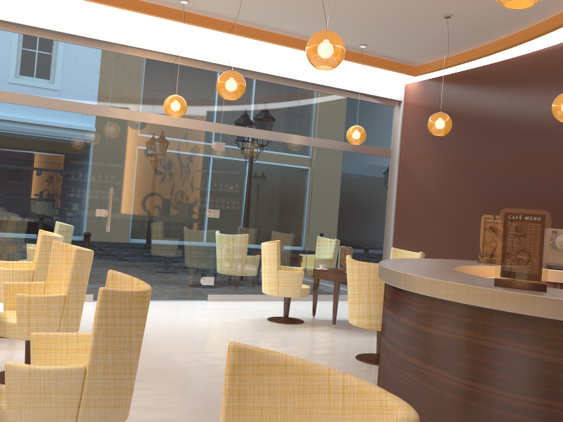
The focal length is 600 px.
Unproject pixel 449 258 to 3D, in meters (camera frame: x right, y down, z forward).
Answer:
(2.58, 0.72, 9.18)

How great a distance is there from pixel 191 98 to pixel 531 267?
6521 millimetres

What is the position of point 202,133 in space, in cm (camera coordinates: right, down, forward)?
(-116, -114, 883)

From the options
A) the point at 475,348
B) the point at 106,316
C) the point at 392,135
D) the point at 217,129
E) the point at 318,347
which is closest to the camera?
the point at 106,316

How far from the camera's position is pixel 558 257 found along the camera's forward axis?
199 inches

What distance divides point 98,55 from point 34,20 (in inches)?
34.2

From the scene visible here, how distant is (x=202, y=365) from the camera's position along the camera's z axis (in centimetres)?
536

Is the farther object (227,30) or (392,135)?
(392,135)

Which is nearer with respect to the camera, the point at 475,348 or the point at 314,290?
the point at 475,348

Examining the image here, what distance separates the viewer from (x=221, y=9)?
790 centimetres

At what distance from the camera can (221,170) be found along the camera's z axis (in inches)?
354

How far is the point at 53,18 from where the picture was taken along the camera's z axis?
7.75 meters

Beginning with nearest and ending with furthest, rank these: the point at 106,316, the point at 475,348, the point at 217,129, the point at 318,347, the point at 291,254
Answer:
the point at 106,316 → the point at 475,348 → the point at 318,347 → the point at 217,129 → the point at 291,254

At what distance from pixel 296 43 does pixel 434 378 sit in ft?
21.6

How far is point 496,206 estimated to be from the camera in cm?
836

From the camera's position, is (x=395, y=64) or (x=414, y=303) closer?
(x=414, y=303)

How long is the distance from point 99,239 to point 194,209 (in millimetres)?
1398

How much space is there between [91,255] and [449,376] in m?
2.81

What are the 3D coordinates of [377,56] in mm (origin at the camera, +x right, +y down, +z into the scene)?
(1531, -2470, 9536)

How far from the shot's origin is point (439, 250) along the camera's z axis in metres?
9.40

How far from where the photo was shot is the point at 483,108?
8732 millimetres

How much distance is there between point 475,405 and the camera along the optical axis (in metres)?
3.08

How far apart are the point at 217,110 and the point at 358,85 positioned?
255 cm
